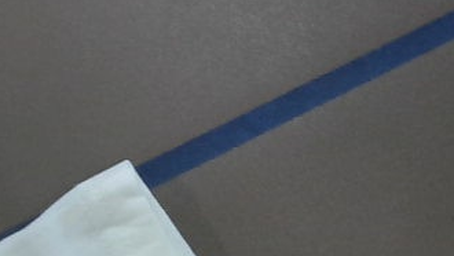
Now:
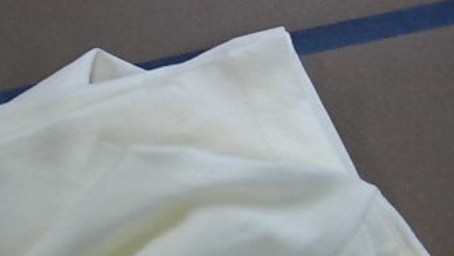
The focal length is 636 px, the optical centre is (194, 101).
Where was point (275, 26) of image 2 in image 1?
[122, 160]
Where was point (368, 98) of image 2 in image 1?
[225, 218]
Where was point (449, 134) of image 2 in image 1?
[314, 234]
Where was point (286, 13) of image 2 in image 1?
[127, 148]
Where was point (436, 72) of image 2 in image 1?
[288, 172]
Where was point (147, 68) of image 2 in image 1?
out of view
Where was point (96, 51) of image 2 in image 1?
out of view
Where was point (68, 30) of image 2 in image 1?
out of view
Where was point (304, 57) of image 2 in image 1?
[153, 190]
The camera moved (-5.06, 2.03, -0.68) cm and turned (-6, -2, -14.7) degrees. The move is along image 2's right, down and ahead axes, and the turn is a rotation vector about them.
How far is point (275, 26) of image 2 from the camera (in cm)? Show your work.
Match in image 1: (122, 160)
Lens distortion: small
Without the rotation = (122, 160) rotated by (6, 2, 14.7) degrees = (140, 77)
Shift in x = 140 - 275 = -135 px
Pixels from centre = 140 - 194 = -54 px
Depth = (focal length * move right - pixels from centre * move ahead) / shift = (636 * (-5.06) - (-54) * (-0.68)) / (-135) = (-3218.16 - 36.72) / (-135) = -3254.88 / (-135) = 24.1 cm
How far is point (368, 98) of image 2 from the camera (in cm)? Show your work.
Match in image 1: (225, 218)
Lens distortion: small
Without the rotation = (225, 218) rotated by (6, 2, 14.7) degrees = (225, 158)
Shift in x = 225 - 368 = -143 px
Pixels from centre = 225 - 194 = 31 px
Depth = (focal length * move right - pixels from centre * move ahead) / shift = (636 * (-5.06) - 31 * (-0.68)) / (-143) = (-3218.16 - (-21.08)) / (-143) = -3197.08 / (-143) = 22.4 cm
